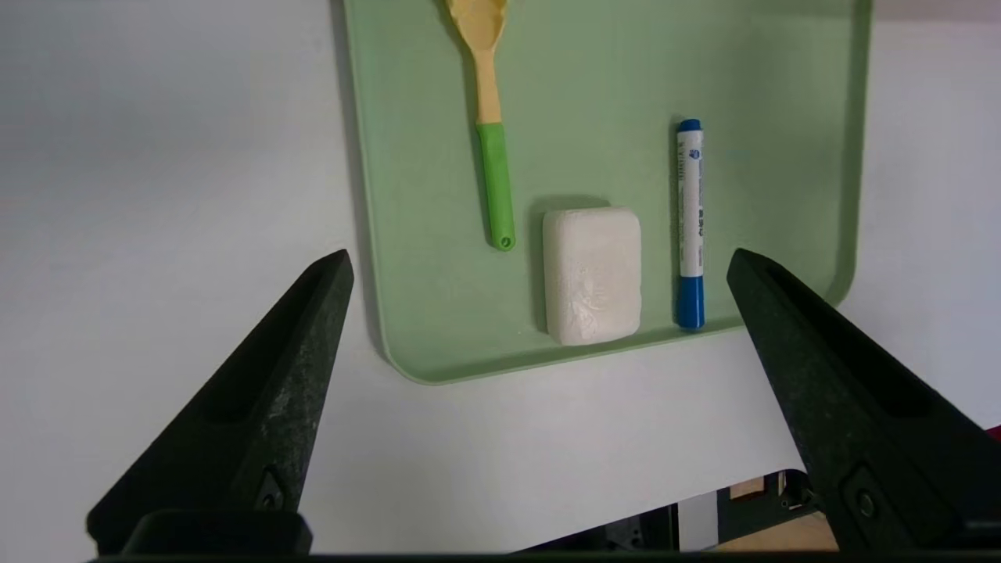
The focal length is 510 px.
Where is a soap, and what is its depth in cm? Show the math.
Pixel: (589, 235)
Edges: (590, 209), (595, 342)
Apparent span = sqrt((595 - 590)^2 + (342 - 209)^2) = 133 px
Actual span: about 8.5 cm
Distance = focal length * actual span / apparent span = 510 * 8.5 / 133 = 32.6 cm
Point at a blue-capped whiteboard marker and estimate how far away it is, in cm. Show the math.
Pixel: (690, 127)
Edges: (688, 119), (691, 328)
Apparent span = sqrt((691 - 688)^2 + (328 - 119)^2) = 209 px
Actual span: about 14.5 cm
Distance = focal length * actual span / apparent span = 510 * 14.5 / 209 = 35.4 cm
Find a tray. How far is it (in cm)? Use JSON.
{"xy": [613, 69], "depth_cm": 32.8}
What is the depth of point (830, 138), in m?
0.393
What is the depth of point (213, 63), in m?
0.261
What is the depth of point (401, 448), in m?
0.324
